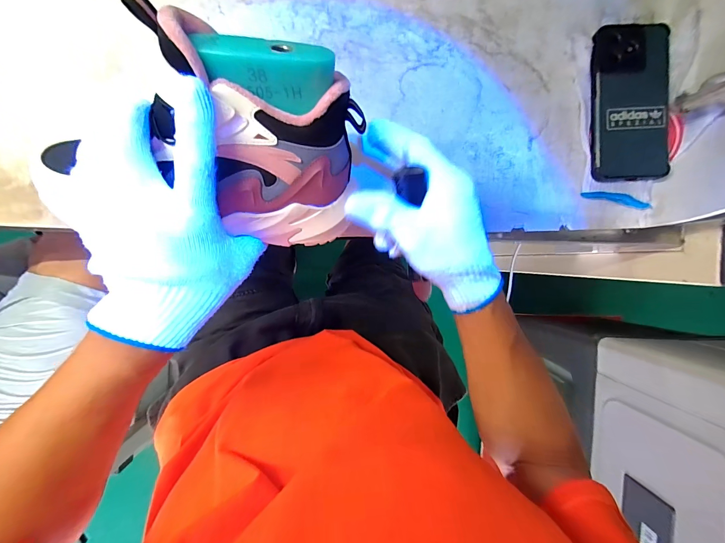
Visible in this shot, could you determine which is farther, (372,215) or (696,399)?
(696,399)

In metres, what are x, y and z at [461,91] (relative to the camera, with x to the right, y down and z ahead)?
(0.110, -0.200, 0.365)

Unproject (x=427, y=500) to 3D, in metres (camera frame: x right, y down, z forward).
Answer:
(0.044, 0.154, 0.219)

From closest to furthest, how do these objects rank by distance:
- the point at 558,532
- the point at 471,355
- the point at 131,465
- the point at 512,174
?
1. the point at 558,532
2. the point at 471,355
3. the point at 512,174
4. the point at 131,465

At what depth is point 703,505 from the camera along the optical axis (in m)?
0.454

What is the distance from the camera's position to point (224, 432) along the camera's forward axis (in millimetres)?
314

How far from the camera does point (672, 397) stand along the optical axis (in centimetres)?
50.1

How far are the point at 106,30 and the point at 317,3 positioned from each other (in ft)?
0.704

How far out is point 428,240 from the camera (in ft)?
0.890

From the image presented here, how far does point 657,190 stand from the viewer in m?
0.369

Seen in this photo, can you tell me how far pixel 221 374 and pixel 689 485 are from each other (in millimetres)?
690

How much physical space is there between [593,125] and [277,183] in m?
0.352

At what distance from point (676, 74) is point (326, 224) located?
41.8cm

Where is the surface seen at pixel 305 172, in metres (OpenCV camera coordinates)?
(-0.045, -0.078, 0.260)

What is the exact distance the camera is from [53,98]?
1.112 feet

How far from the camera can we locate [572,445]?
317 millimetres

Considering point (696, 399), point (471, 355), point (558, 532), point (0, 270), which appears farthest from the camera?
point (0, 270)

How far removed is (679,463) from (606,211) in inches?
16.69

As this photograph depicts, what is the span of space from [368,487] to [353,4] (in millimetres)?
451

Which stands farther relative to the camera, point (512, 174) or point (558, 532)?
point (512, 174)

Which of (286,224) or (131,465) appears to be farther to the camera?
(131,465)

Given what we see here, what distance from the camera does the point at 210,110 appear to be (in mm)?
216

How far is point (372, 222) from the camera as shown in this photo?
26.9cm
